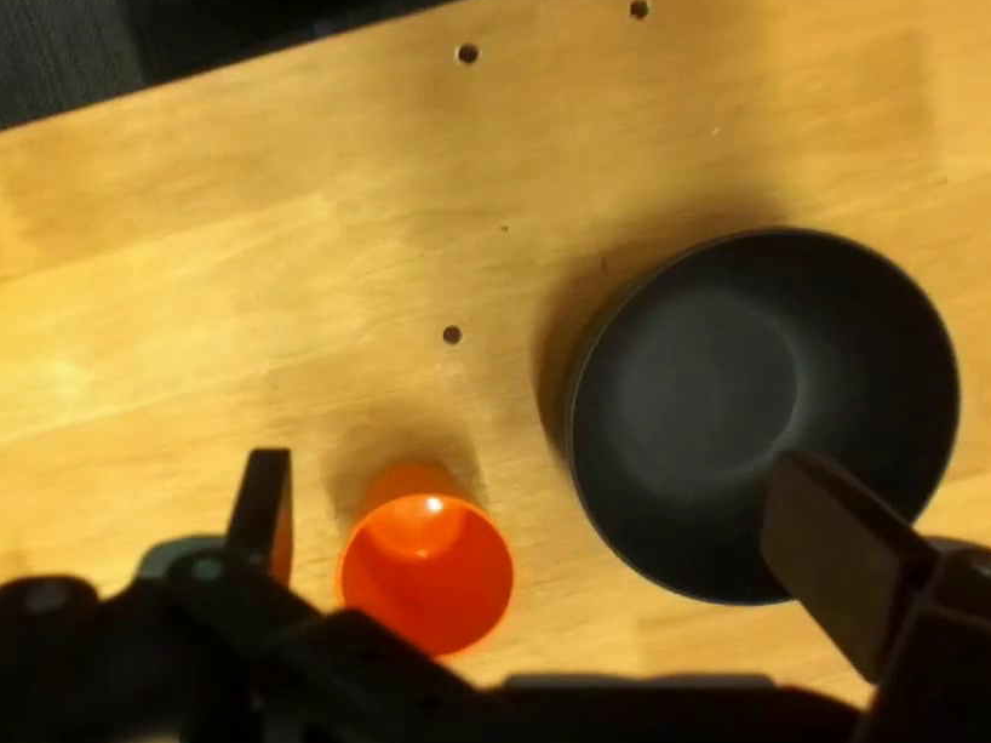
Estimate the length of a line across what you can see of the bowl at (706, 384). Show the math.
True span: about 17.1 cm
Edges: (589, 518), (932, 302)
Span in the image = sqrt((932 - 589)^2 + (518 - 302)^2) = 405 px
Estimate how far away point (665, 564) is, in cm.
41.9
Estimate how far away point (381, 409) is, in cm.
45.8
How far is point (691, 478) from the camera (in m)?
0.464
